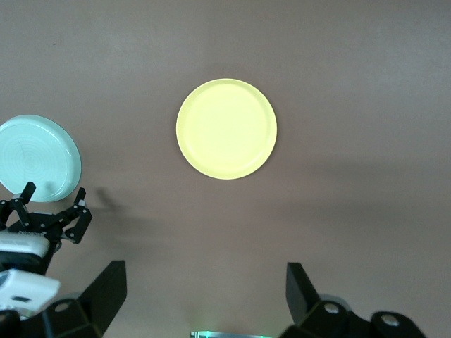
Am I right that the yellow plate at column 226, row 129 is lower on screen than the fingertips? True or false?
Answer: false
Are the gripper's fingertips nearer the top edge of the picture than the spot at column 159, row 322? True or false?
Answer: true
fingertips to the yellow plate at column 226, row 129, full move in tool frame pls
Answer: right by 1.3cm, up by 9.4cm and forward by 36.6cm
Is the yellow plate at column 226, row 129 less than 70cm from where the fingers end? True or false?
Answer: true
